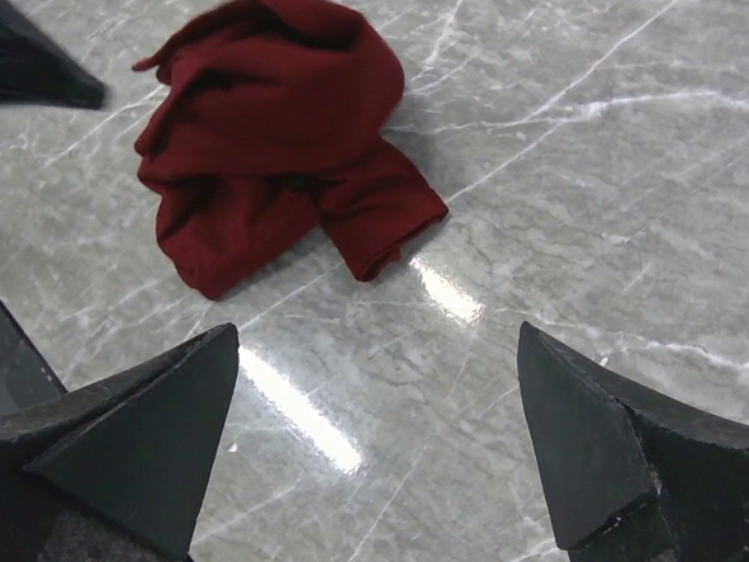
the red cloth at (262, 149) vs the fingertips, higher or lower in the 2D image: higher
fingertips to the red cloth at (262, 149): 0.24 m
